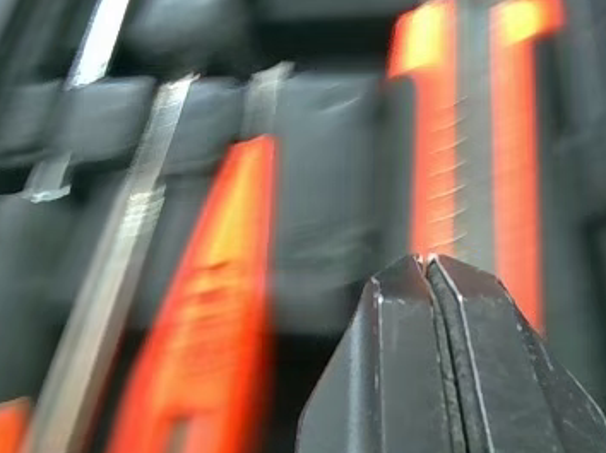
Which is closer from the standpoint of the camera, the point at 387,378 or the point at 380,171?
the point at 387,378

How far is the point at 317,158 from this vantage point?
0.119m

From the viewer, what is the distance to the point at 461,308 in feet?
0.246

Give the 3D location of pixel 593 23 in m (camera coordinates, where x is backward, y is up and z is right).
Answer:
(-0.116, 0.036, 0.051)

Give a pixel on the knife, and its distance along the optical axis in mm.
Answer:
(475, 123), 119 mm

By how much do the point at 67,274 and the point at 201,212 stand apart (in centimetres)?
2.7

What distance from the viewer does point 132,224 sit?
126 millimetres

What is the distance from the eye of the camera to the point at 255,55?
5.71 inches

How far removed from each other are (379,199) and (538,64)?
3.9cm

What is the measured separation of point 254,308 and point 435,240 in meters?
0.031

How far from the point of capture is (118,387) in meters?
0.115

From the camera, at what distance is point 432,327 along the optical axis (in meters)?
0.072

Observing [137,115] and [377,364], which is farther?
[137,115]

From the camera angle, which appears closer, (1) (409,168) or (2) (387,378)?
(2) (387,378)

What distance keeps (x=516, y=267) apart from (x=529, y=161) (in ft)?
0.066

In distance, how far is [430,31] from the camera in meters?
0.131

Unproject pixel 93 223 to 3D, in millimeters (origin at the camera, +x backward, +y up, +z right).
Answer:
(-130, 1, -38)

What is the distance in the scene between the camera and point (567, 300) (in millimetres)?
99
